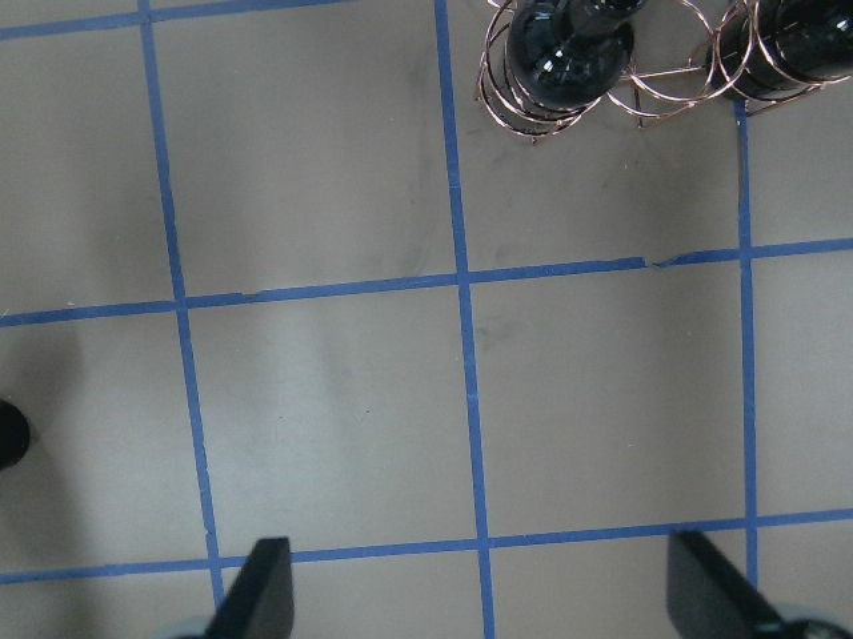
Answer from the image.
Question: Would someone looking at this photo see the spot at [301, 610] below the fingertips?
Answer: Yes

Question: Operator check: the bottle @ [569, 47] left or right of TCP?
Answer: Right

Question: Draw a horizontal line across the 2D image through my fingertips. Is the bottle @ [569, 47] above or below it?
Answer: Above

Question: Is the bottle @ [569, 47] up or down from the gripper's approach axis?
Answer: Up

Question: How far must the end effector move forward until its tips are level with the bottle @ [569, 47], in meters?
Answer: 0.186 m

